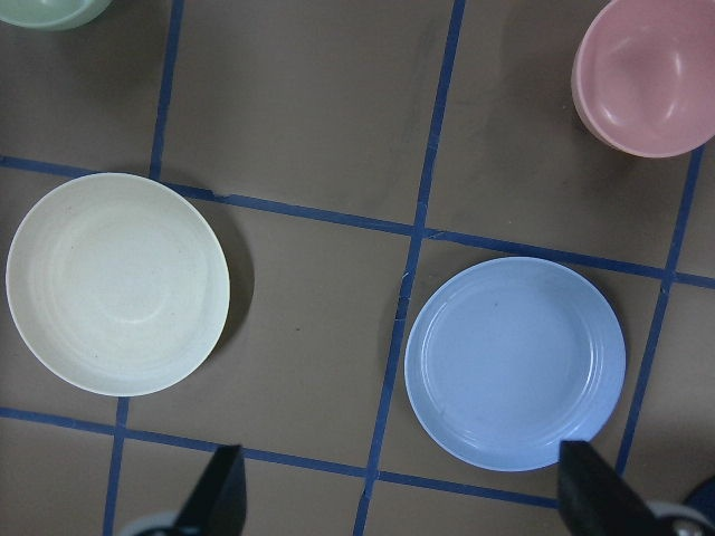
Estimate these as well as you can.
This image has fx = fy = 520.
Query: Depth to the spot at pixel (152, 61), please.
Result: roughly 46.4 cm
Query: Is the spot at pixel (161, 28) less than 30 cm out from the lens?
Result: no
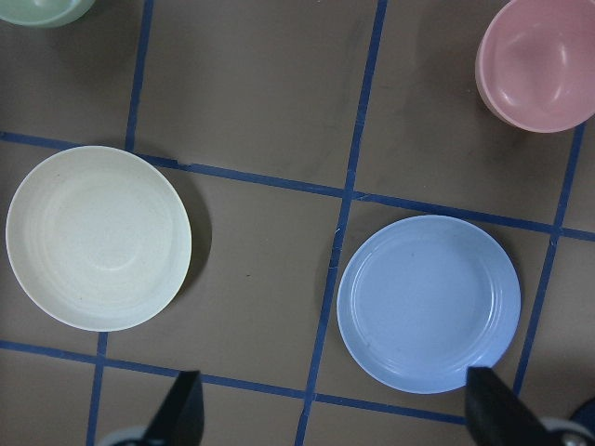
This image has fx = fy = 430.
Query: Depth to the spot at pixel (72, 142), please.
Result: roughly 47.5 cm
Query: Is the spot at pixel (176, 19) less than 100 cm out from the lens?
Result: yes
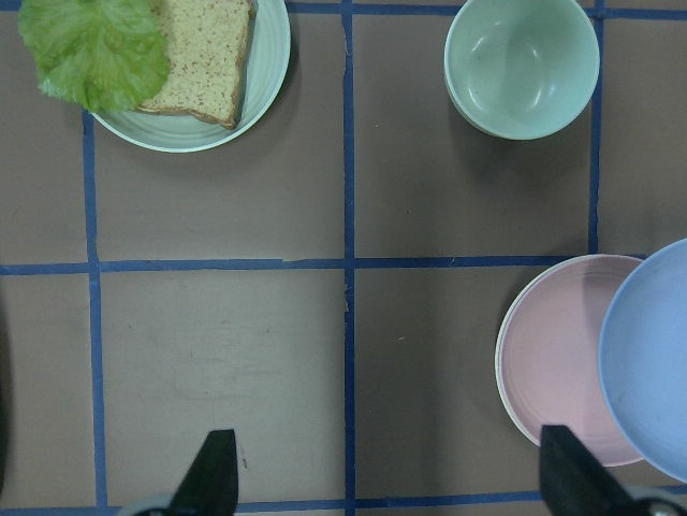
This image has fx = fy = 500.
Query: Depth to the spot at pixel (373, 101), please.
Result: roughly 47.3 cm
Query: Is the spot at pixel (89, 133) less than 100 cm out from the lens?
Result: yes
